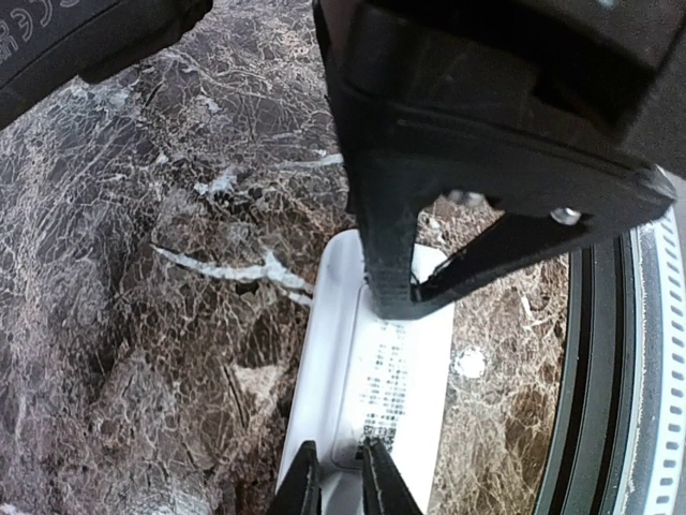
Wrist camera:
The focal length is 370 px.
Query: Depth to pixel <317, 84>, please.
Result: Approximately 175 mm
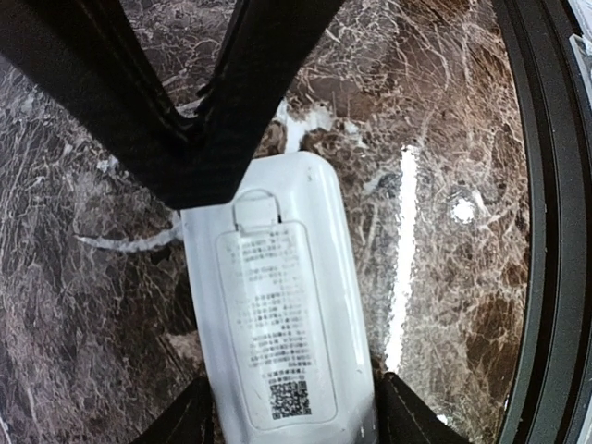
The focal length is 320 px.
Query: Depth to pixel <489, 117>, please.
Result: Approximately 110 mm
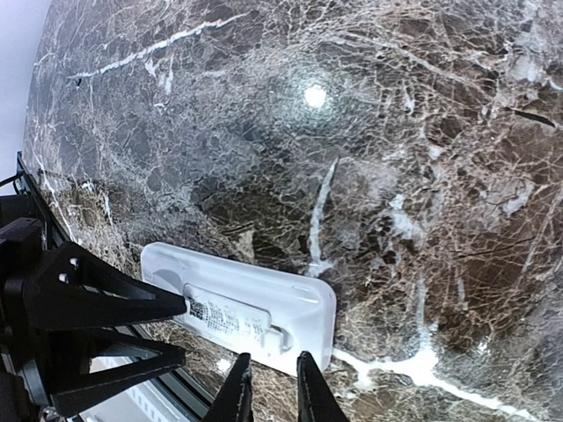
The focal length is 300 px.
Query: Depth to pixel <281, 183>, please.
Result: Approximately 140 mm
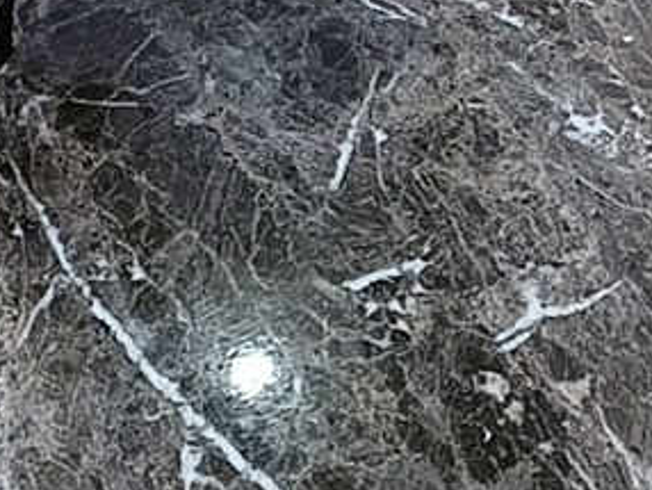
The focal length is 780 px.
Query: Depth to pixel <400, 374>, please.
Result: Approximately 326 mm
